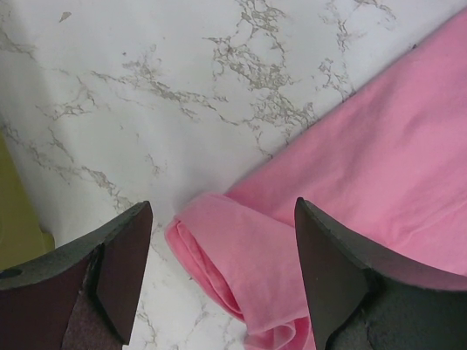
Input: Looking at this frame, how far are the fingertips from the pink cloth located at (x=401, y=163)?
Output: 17.9 centimeters
